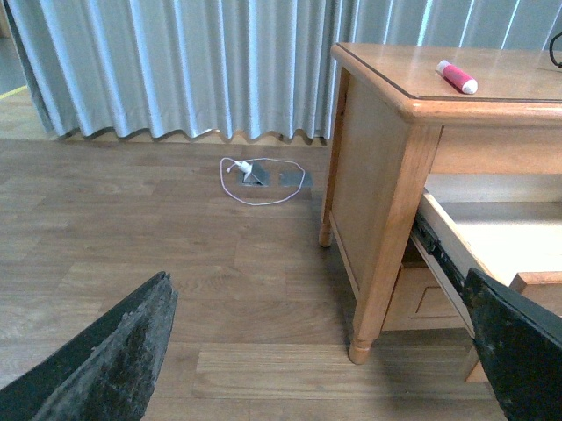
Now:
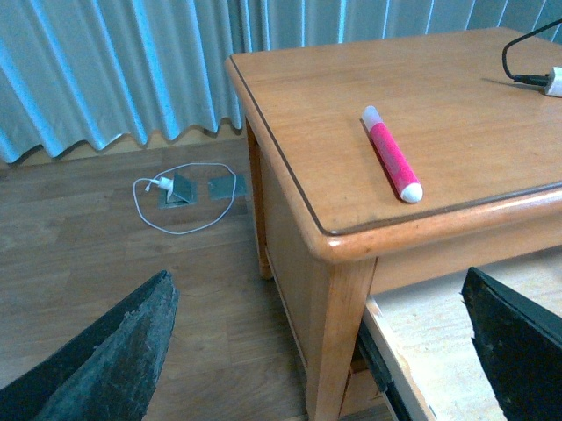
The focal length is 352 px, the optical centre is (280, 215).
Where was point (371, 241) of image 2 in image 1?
[440, 106]
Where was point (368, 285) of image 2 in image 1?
[430, 161]
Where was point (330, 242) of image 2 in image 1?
[414, 104]
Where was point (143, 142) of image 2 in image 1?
[228, 137]
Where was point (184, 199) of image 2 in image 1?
[259, 181]
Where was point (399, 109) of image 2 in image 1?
[465, 71]
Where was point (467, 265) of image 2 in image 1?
[504, 168]
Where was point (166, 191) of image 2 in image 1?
[243, 174]
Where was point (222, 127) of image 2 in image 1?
[295, 137]
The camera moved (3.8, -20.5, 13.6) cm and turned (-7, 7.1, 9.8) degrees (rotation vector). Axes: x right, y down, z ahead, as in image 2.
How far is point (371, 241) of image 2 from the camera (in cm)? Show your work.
In image 1: (440, 106)
Lens distortion: small
With the camera's turn undone = (440, 106) rotated by (7, -7.1, -9.8) degrees = (372, 40)
Shift in y = 40 - 241 = -201 px
Pixels from centre = 40 - 215 = -175 px
Depth = (focal length × move down - pixels from centre × move ahead) / shift = (352 × (-20.5) - (-175) × 13.6) / (-201) = (-7216 - (-2380)) / (-201) = -4836 / (-201) = 24.1 cm
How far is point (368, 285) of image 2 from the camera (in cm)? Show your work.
In image 1: (430, 161)
Lens distortion: small
With the camera's turn undone = (430, 161) rotated by (7, -7.1, -9.8) degrees = (370, 98)
Shift in y = 98 - 285 = -187 px
Pixels from centre = 98 - 215 = -117 px
Depth = (focal length × move down - pixels from centre × move ahead) / shift = (352 × (-20.5) - (-117) × 13.6) / (-187) = (-7216 - (-1591.2)) / (-187) = -5624.8 / (-187) = 30.1 cm
